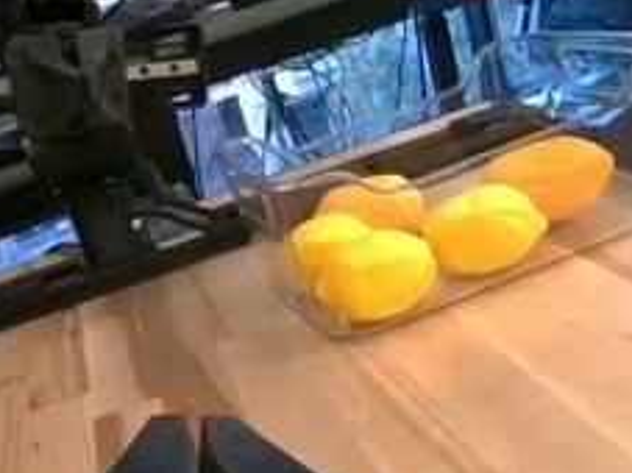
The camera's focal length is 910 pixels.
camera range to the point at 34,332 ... 70.2 cm
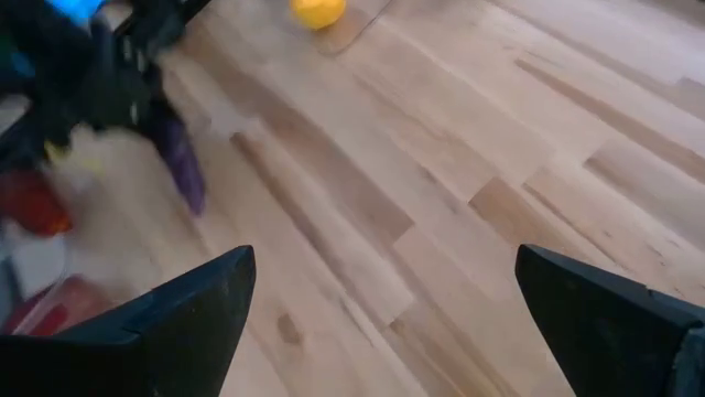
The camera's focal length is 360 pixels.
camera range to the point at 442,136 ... 34.7 cm
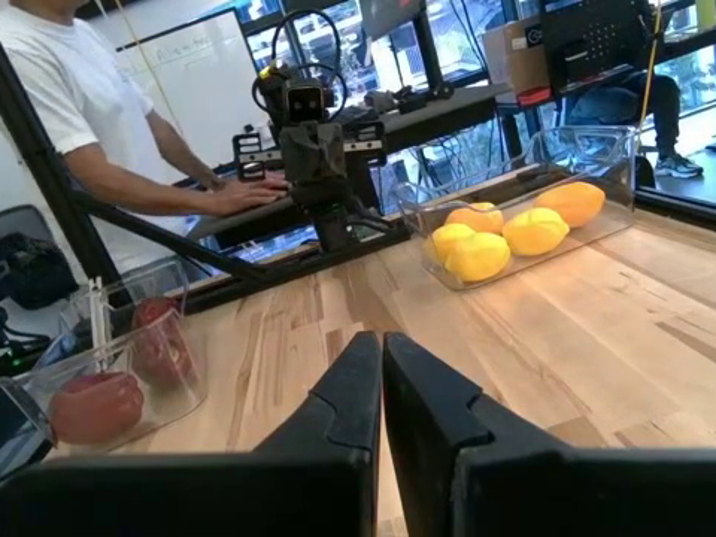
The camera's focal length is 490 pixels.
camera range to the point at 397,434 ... 9.0 cm
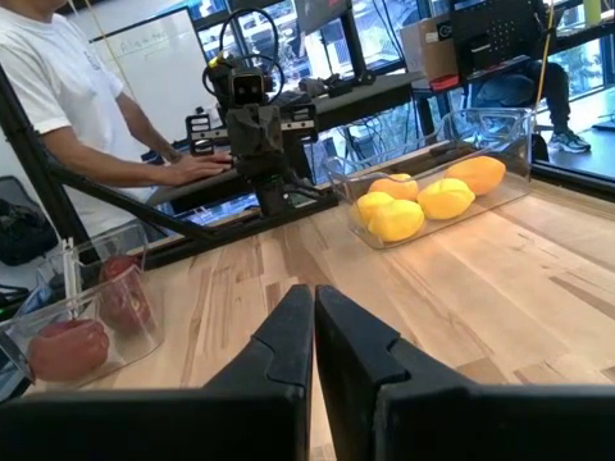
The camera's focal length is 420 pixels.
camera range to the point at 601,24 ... 225.8 cm
